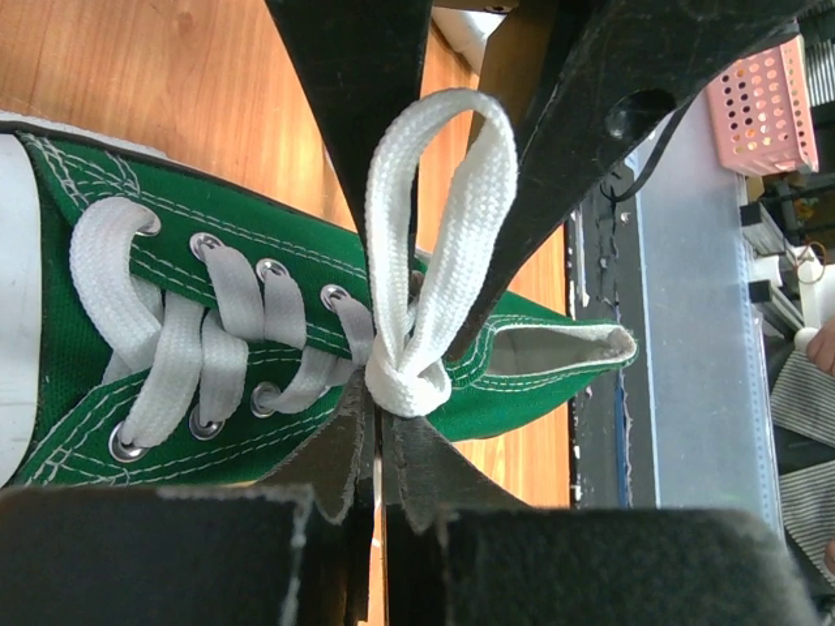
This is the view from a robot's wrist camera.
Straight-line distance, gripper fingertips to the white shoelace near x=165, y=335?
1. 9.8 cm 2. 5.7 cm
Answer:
2.
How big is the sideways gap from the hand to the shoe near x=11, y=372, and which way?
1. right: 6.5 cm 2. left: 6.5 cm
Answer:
2.
